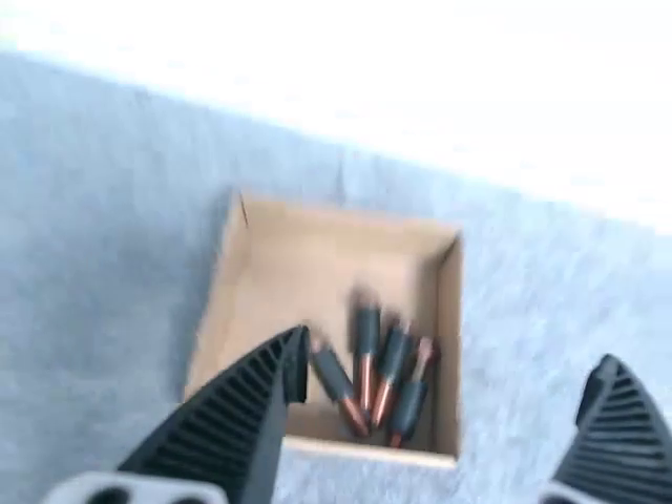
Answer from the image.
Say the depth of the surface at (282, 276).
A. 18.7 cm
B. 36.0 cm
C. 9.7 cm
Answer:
B
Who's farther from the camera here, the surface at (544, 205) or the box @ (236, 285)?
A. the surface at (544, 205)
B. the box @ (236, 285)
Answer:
A
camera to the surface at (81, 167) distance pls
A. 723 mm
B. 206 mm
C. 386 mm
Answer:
C
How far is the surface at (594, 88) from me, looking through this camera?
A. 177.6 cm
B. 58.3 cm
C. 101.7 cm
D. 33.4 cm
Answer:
D
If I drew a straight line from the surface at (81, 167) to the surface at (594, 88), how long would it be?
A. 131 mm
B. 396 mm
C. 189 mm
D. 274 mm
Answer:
B
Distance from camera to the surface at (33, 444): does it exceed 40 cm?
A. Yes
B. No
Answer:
B
